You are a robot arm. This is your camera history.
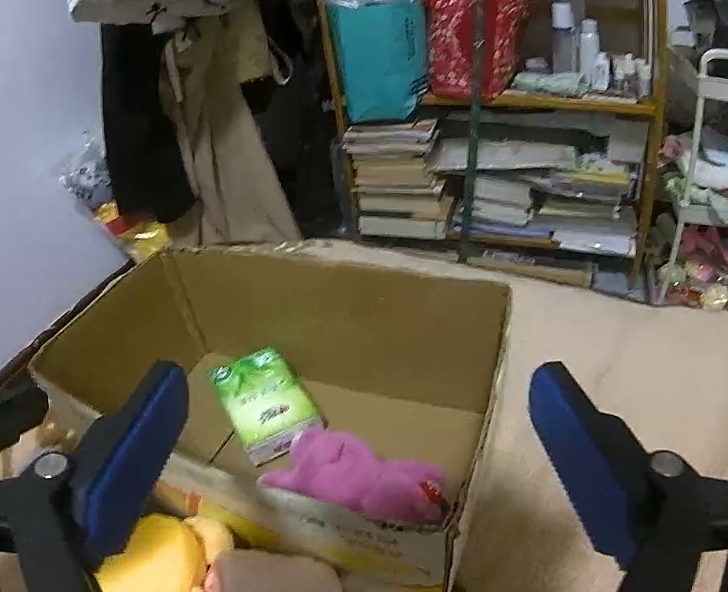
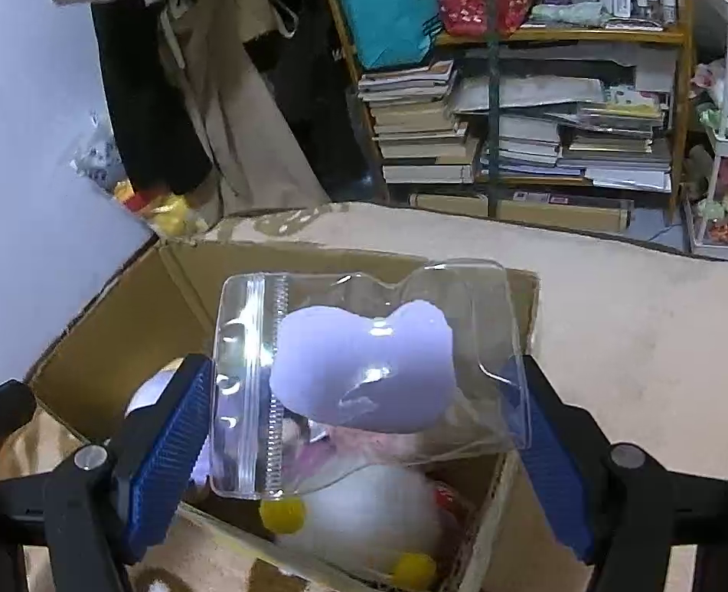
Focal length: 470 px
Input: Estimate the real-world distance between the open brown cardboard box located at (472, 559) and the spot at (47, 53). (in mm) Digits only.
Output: 1200
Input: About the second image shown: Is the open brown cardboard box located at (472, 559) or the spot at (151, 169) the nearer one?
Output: open brown cardboard box located at (472, 559)
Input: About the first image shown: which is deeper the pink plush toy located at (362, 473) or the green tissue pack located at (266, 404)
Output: green tissue pack
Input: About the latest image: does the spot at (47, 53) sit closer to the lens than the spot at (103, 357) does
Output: No.
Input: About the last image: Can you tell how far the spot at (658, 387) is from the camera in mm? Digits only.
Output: 253
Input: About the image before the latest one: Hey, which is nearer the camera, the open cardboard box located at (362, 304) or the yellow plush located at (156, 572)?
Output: yellow plush
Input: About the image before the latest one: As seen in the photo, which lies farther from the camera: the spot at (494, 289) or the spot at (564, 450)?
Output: spot at (494, 289)
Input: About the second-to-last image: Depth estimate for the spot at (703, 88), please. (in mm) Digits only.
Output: 546
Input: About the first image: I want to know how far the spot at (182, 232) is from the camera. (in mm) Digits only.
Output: 1059
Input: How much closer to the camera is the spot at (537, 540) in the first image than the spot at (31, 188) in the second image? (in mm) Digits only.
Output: 650
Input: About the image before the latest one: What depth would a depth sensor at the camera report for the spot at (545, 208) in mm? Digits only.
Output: 977
